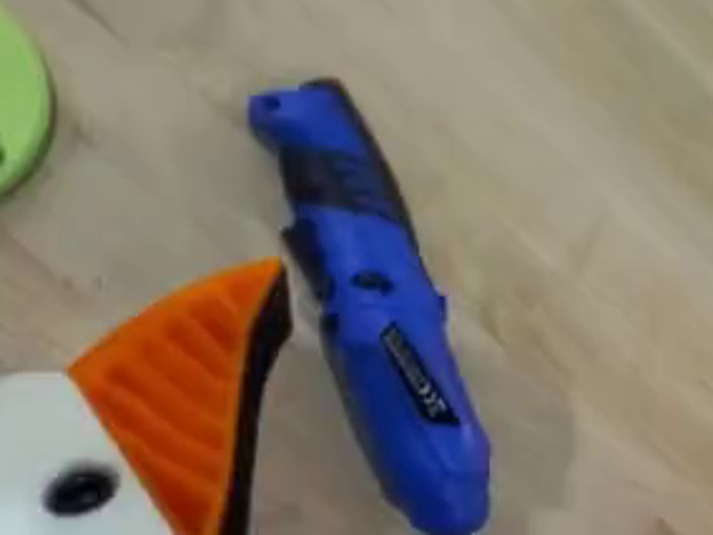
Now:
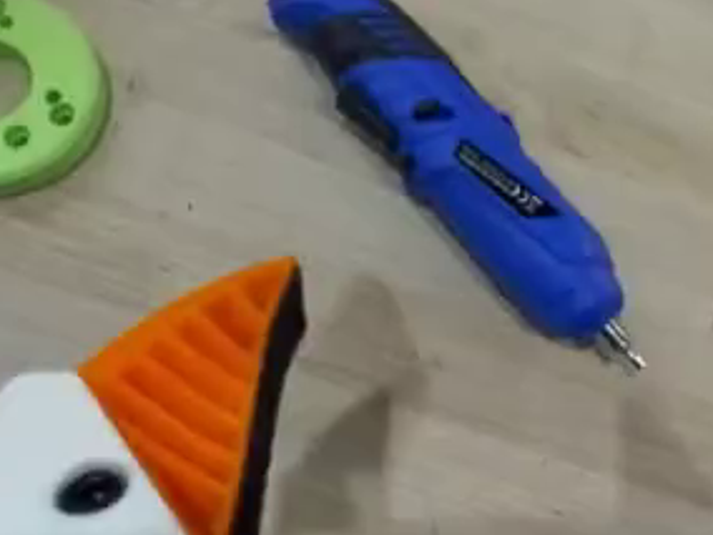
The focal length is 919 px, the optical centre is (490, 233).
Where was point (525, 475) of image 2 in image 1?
out of view
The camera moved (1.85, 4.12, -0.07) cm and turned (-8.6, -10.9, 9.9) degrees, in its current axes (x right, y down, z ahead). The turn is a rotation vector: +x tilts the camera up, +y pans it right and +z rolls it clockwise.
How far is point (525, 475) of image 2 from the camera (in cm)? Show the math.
Same point in image 1: out of view, so can't triangulate
Depth by eye ≈ 33.3 cm
